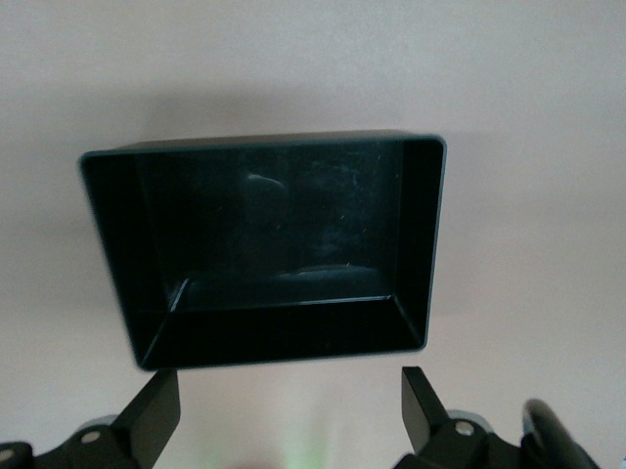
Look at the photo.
Depth comparison between point (180, 304) and point (201, 392): which is farther?
point (201, 392)

Point (255, 95) closer than 31 cm to the lens?
no

For this photo, is point (490, 213) or point (267, 105) closer to the camera?
point (267, 105)

If I'm looking through this camera, how far away is point (274, 163)? (in centimeters) Round it.
42

